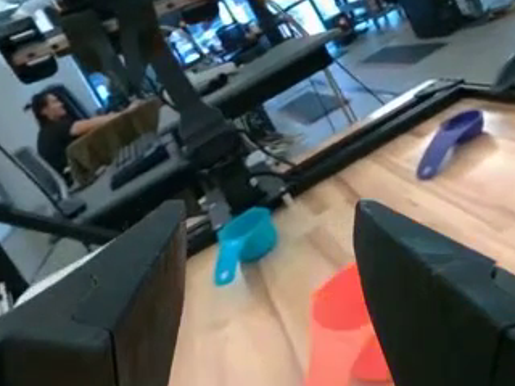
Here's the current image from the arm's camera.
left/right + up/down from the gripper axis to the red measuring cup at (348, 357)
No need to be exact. Right by 7 centimetres, down by 19 centimetres.
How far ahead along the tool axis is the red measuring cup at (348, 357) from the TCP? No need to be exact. 16 centimetres.
